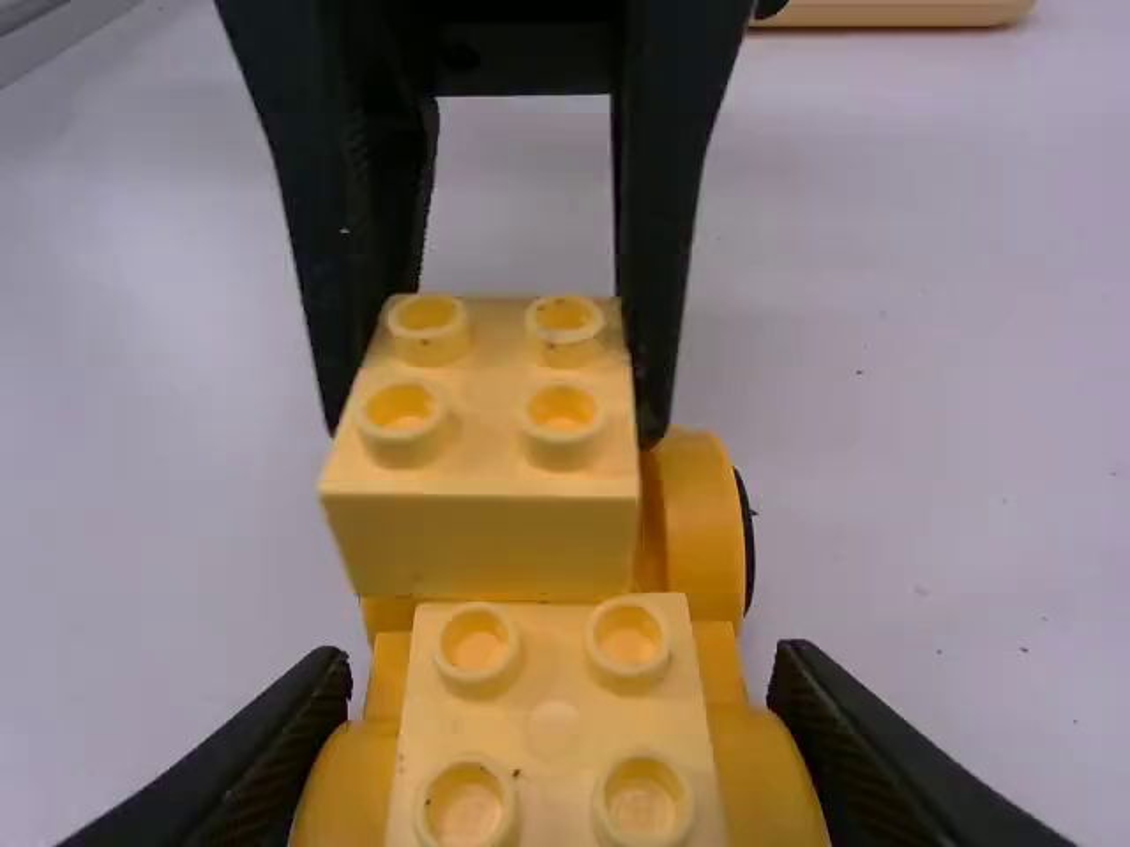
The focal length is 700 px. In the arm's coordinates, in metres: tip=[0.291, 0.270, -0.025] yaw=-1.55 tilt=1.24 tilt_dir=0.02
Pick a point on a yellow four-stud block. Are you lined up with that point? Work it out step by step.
Yellow four-stud block: at (486, 539)
Where the gripper would land if lowered straight down: (572, 685)
Offset right in the image ≈ -0.009 m
Offset up in the image ≈ 0.001 m
Image right, in the arm's axes = (cos(yaw), sin(yaw)) = (cos(-1.55), sin(-1.55)) = (0.021, -1.000)
Image up, in the arm's axes = (-sin(yaw), cos(yaw)) = (1.000, 0.021)
Move = offset right × image right + offset up × image up = -0.009 × (0.021, -1.000) + 0.001 × (1.000, 0.021) = (0.001, 0.009) m
Goal = tip + move = (0.291, 0.270) + (0.001, 0.009) = (0.292, 0.279) m
Length of the move = √(0.001² + 0.009²) = 0.009 m
Lined up (within 0.02 m)? 0.009 < 0.02, so yes
